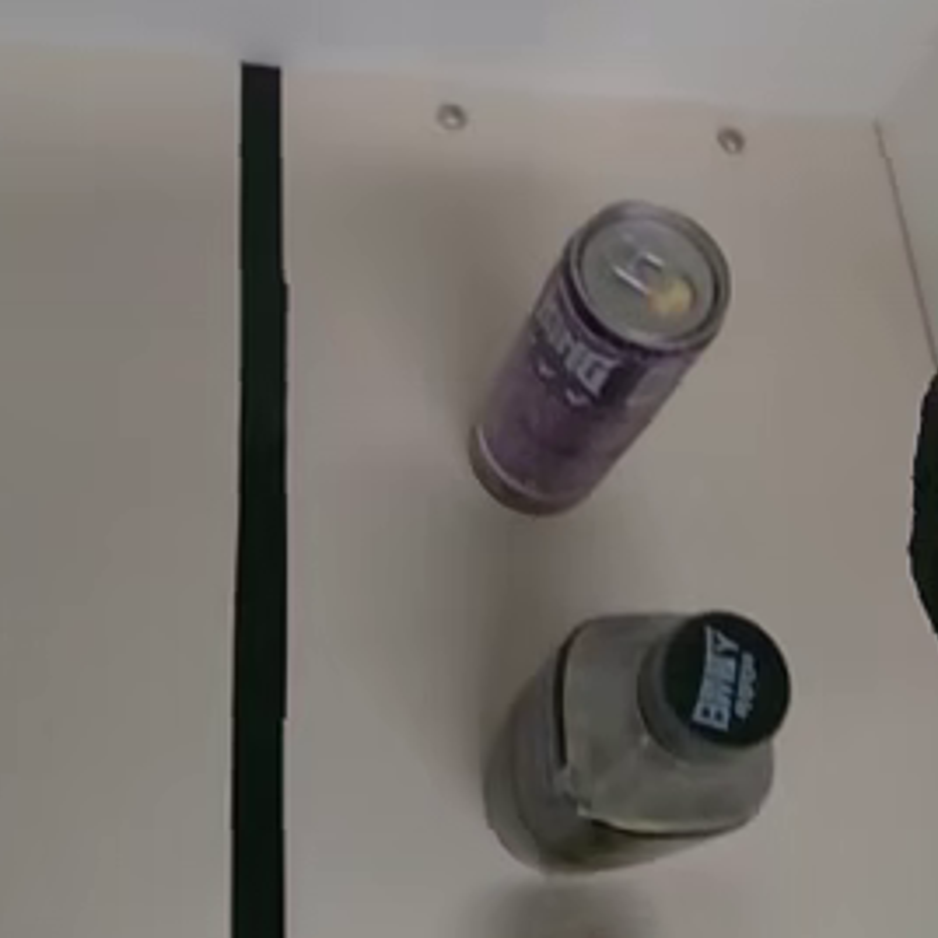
Question: Edge to edge, how wide is the can at (x=631, y=306) (mm)? Just the number.
Answer: 52

Question: how far apart the can at (x=631, y=306) and the bottle at (x=631, y=747)
Answer in mm. Just the number.
Answer: 136

